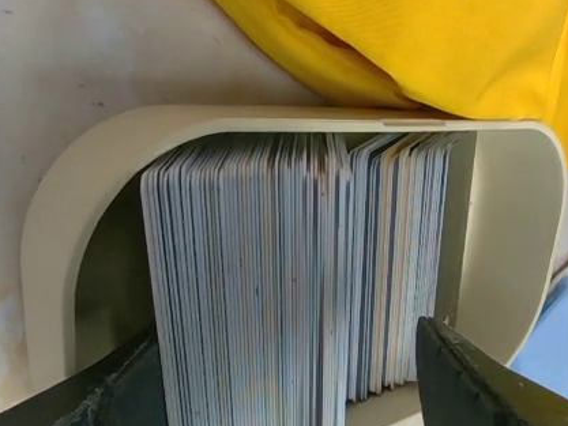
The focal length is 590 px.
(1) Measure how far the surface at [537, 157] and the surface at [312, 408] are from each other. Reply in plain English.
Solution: The actual distance between the surface at [537, 157] and the surface at [312, 408] is close to 12.6 cm.
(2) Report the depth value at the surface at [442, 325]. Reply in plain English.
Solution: From where the picture was taken, the surface at [442, 325] is about 13.3 cm away.
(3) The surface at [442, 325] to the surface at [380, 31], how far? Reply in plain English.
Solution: The surface at [380, 31] lies at a distance from the surface at [442, 325] of about 7.0 cm.
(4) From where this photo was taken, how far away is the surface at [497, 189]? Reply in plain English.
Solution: The depth of the surface at [497, 189] is 23.8 cm.
